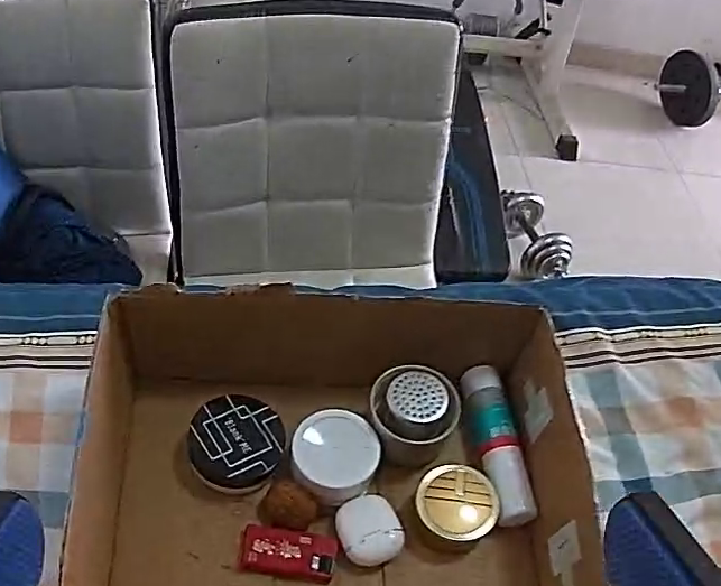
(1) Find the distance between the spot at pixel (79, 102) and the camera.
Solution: Roughly 0.918 m
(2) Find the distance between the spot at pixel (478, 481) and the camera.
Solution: Roughly 0.499 m
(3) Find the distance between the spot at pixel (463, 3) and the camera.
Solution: Roughly 2.127 m
